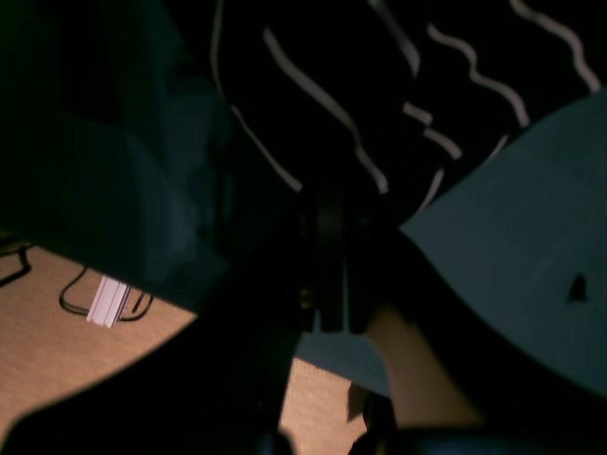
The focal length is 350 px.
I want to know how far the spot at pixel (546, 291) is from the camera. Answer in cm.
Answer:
19.1
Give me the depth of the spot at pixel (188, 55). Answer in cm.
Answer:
17.1
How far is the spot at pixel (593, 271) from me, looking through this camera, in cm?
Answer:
19.0
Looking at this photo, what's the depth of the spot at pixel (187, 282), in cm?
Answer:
19.1
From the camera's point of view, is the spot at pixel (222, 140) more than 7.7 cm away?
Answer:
yep
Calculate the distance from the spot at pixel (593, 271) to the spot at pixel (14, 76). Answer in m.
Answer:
0.319
